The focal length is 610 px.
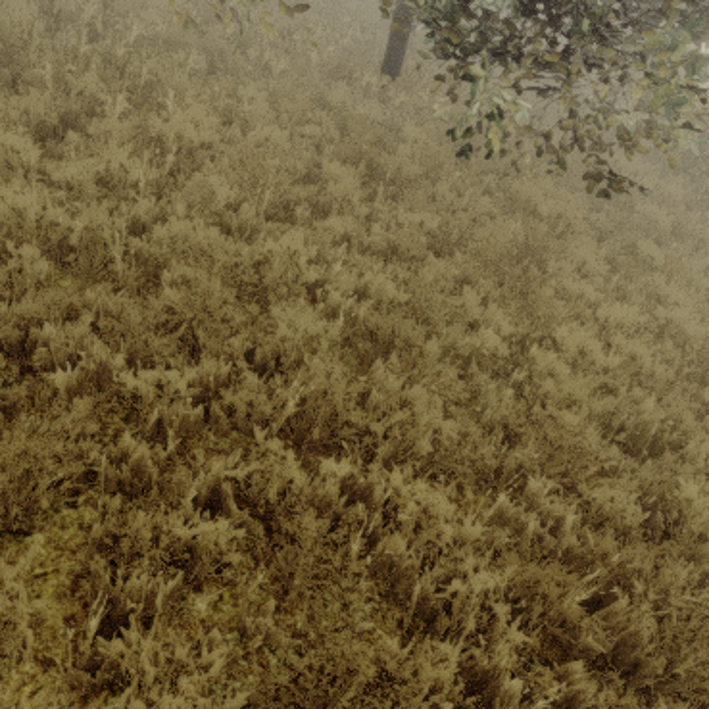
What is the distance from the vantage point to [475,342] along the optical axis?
18.5 feet

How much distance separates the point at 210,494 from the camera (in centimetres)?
371

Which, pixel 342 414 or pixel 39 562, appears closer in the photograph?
pixel 39 562

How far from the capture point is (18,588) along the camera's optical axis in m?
2.51

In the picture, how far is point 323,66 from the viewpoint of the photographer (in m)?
11.6

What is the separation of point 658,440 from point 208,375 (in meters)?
4.06

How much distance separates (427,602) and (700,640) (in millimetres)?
1549

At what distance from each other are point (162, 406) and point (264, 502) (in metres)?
0.95

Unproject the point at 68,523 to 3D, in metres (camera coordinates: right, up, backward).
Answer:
(-1.58, -0.92, -3.45)

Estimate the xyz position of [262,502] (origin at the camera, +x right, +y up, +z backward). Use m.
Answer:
(-0.56, -0.89, -3.79)

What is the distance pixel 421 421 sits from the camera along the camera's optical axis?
13.7ft

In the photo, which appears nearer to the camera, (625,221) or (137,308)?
(137,308)

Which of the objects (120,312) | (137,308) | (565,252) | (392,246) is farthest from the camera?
(565,252)

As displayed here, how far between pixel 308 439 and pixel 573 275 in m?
4.65

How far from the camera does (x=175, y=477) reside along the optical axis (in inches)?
135

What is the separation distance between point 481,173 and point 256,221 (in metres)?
5.08

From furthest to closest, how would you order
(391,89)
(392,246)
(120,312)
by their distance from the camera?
(391,89)
(392,246)
(120,312)

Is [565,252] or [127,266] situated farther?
[565,252]

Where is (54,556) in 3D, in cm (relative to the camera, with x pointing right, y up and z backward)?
(-157, -105, -329)

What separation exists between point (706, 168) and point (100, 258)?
1331 cm

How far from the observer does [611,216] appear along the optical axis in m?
9.47

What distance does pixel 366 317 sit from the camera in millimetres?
5217

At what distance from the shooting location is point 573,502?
455 centimetres
